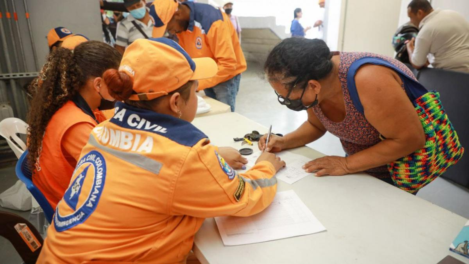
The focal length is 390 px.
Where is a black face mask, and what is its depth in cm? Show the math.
Location: (296, 102)
Opposite edges: (278, 97), (317, 103)
Size in the image = sqrt((317 - 278)^2 + (103 - 97)^2) = 39 px
Actual size ≈ 13.3 cm
Distance = focal length * actual size / size in the image = 390 * 13.3 / 39 = 133.0 cm
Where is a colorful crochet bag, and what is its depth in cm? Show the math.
Location: (433, 130)
Opposite edges: (378, 58), (440, 174)
Size in the image = sqrt((440 - 378)^2 + (174 - 58)^2) = 132 px
Actual size ≈ 42.1 cm
Distance = focal length * actual size / size in the image = 390 * 42.1 / 132 = 124.4 cm
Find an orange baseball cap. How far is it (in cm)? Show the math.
Location: (162, 67)
Opposite edges: (119, 67), (217, 67)
Size in the image = 217 - 119 = 98 px
Actual size ≈ 24.6 cm
Distance = focal length * actual size / size in the image = 390 * 24.6 / 98 = 97.9 cm
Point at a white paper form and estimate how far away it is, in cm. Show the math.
Location: (270, 222)
Opposite edges: (219, 232), (312, 213)
Size in the image = sqrt((312 - 219)^2 + (232 - 213)^2) = 95 px
Actual size ≈ 25.6 cm
Distance = focal length * actual size / size in the image = 390 * 25.6 / 95 = 105.1 cm
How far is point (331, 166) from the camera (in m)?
1.297
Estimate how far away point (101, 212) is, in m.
0.916
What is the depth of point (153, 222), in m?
0.945
